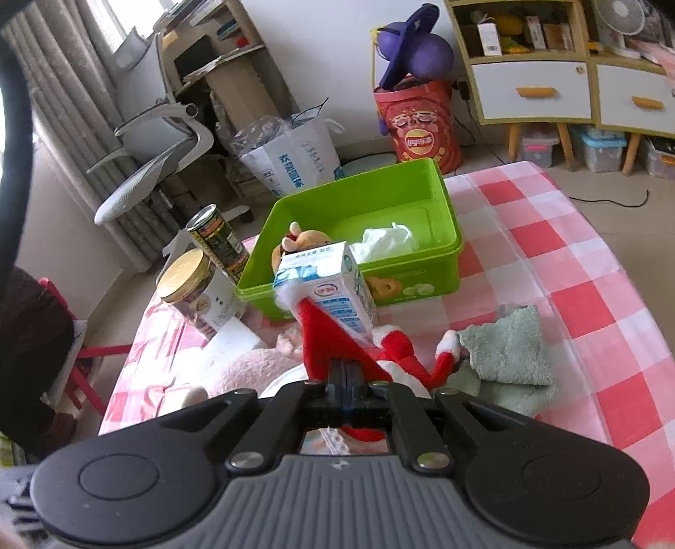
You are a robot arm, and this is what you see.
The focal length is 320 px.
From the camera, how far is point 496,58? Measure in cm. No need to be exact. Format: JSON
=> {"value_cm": 65}
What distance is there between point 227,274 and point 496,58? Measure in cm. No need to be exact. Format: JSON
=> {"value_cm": 88}
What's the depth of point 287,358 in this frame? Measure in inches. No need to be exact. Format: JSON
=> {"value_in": 11}
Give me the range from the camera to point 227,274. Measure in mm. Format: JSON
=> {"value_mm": 443}
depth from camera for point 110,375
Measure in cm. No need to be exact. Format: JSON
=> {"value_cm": 107}
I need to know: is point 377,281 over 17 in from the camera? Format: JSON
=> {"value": false}
